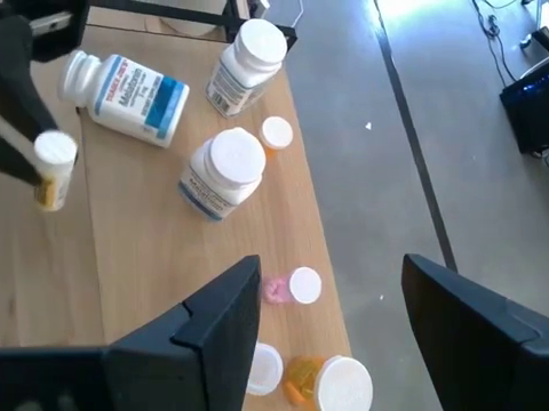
Who is nearer to the camera, point <156, 133> or point <548, 283>?

Point <156, 133>.

What is the true 3D distance from point <374, 30> to point <536, 130> (cm)?

127 centimeters.

Where along the depth axis is point <548, 187>, counting from the camera (cm)?

234 centimeters.

